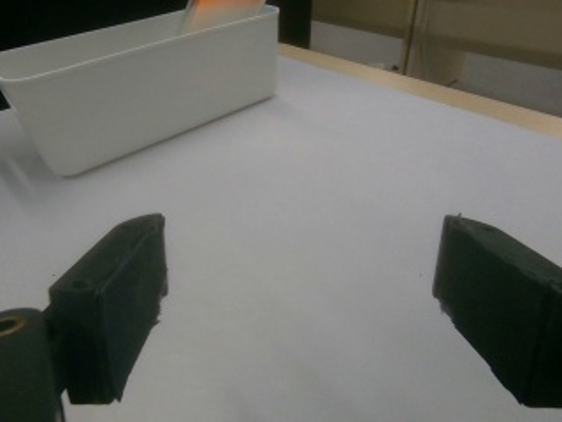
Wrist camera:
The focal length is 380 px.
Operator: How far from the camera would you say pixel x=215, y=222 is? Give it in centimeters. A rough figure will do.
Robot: 29cm
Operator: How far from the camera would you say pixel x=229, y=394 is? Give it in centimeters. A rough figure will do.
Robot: 19cm
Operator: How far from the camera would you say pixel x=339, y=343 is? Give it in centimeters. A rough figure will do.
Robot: 21cm
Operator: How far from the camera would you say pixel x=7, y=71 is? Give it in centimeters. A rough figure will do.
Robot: 33cm
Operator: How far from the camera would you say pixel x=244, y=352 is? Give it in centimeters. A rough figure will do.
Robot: 21cm
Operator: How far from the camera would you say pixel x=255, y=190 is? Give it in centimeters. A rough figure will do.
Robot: 32cm
